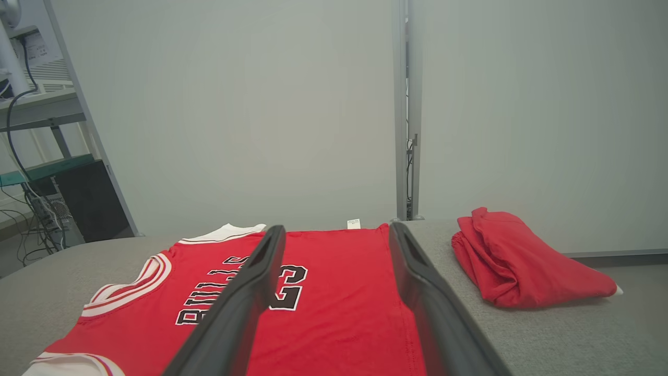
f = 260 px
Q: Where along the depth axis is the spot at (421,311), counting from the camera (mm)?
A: 75 mm.
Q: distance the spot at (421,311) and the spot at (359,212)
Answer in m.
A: 0.766 m.
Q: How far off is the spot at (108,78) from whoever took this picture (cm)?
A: 74.9 cm.
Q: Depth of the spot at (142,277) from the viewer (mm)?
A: 404 mm.
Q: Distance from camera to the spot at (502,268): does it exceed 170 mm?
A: Yep.
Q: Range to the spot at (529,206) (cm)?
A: 78.1 cm.
